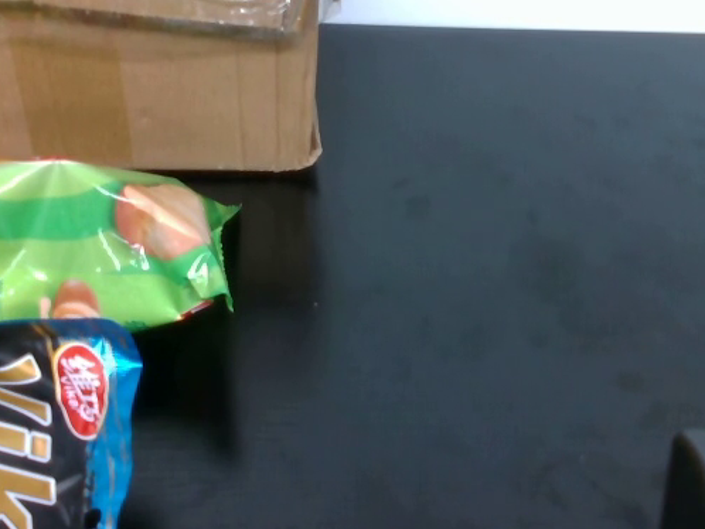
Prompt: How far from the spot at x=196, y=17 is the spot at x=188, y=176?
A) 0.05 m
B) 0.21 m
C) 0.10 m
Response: C

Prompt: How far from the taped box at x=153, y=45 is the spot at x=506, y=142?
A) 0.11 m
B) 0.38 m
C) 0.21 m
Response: C

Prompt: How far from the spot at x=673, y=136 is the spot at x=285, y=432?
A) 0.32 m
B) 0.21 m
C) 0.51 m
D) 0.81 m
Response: A

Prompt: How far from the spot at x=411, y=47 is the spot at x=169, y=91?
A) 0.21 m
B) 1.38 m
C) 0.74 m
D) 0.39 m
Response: A

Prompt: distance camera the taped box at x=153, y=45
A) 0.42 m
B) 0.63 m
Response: A

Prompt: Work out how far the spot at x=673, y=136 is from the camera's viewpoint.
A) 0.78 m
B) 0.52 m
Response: B

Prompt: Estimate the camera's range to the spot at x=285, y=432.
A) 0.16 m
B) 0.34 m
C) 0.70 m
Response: B

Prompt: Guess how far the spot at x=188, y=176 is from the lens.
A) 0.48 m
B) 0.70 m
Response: A

